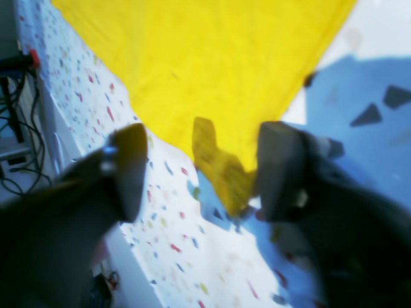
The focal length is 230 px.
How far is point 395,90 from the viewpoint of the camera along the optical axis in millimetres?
66

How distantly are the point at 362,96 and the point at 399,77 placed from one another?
1.0 centimetres

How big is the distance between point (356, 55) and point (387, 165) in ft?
0.119

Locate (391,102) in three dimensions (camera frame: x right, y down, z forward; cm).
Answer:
(5.5, -1.5, 6.8)

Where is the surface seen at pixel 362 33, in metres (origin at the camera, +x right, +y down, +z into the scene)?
(0.046, -0.035, 0.067)

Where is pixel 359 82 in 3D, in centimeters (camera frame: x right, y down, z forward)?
(4.8, -2.2, 7.2)

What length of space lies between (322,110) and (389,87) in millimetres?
20

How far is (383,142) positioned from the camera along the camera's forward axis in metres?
0.072

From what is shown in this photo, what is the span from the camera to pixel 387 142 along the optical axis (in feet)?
0.235

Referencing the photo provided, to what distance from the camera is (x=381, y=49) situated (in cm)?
6.5

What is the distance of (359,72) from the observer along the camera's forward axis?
0.071 m

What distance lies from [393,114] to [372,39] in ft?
0.074

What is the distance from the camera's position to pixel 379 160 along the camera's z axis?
0.245ft

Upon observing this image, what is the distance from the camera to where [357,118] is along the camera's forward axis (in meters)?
0.075

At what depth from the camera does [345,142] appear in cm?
8.0

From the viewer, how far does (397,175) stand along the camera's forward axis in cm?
7.2
